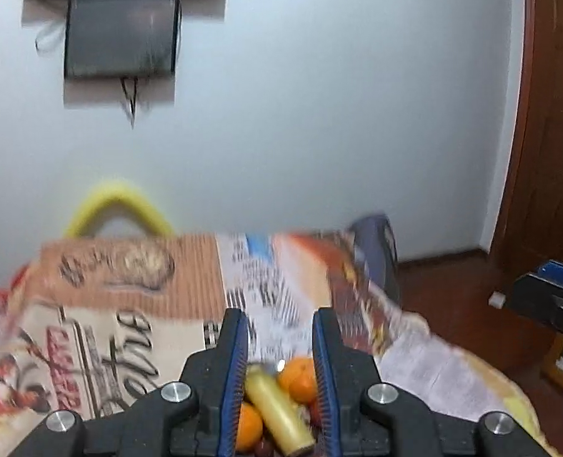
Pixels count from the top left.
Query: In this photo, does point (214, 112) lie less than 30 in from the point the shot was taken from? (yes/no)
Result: no
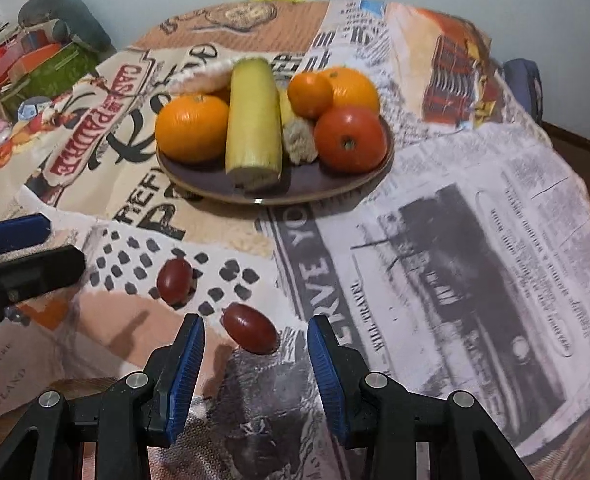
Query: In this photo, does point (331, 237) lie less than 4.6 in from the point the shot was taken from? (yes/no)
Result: no
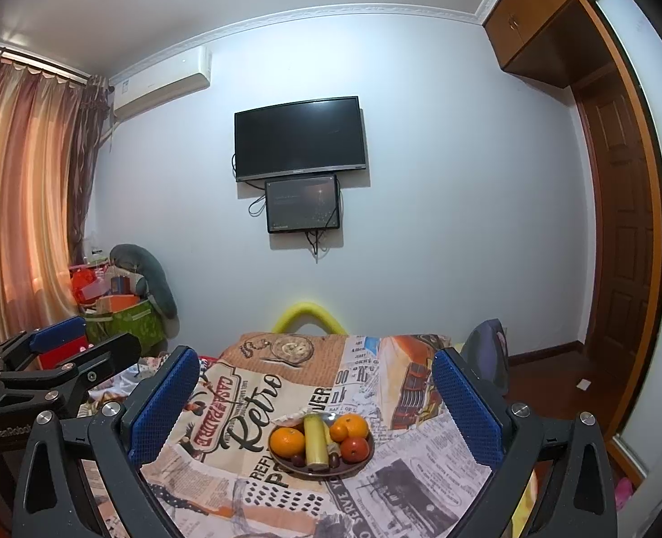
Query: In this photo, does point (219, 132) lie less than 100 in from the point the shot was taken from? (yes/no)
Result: yes
